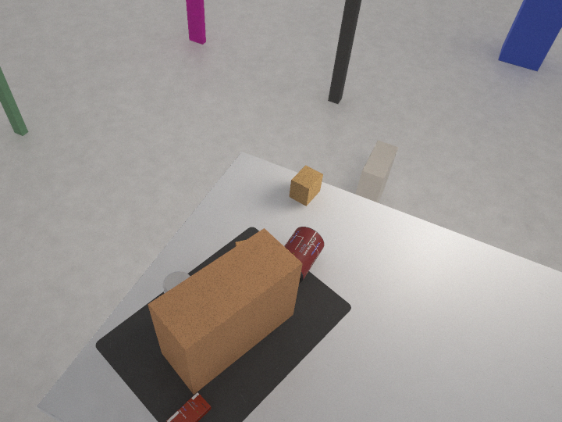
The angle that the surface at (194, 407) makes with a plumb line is 90°.
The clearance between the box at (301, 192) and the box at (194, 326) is 9.8 in.
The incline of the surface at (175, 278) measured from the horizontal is 0°.
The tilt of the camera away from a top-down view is 41°.
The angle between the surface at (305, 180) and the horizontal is 0°.
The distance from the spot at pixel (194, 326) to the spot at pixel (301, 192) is 19.8 in.
